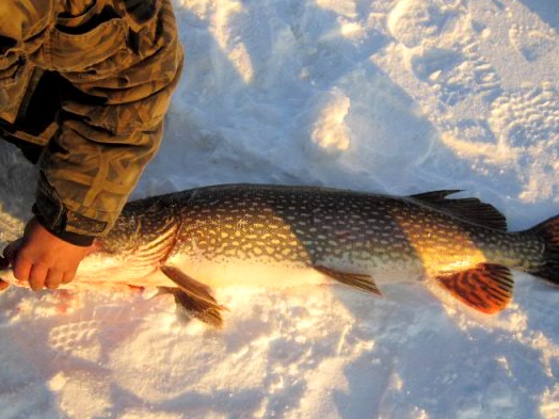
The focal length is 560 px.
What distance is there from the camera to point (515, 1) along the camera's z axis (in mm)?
3931

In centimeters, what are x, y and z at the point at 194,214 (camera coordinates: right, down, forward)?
(-41, 3, 268)

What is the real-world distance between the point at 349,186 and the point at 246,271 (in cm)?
86

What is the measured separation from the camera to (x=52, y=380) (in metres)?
2.46

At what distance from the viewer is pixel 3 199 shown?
115 inches

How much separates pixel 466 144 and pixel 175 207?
1.77 metres

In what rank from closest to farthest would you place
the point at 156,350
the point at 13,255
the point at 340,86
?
the point at 13,255, the point at 156,350, the point at 340,86

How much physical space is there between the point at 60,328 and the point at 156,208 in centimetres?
72

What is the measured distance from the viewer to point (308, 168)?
3.20 metres

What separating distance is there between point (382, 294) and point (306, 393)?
2.01ft

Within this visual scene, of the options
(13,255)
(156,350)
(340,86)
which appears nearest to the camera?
(13,255)

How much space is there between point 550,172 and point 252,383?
2102mm

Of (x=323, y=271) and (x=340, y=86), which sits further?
(x=340, y=86)

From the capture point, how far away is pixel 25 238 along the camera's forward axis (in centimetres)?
206

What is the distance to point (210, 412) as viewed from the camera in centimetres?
245

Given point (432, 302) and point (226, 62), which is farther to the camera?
point (226, 62)

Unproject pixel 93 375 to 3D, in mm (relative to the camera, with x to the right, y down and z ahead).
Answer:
(-837, 749, 2507)

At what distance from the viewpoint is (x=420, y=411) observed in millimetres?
2461

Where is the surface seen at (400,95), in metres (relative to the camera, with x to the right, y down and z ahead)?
(0.75, -0.71, 3.45)

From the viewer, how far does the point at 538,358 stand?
104 inches

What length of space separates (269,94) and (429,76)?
1.03 m

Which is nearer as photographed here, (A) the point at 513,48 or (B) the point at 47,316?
(B) the point at 47,316

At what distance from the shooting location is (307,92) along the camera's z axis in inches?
135
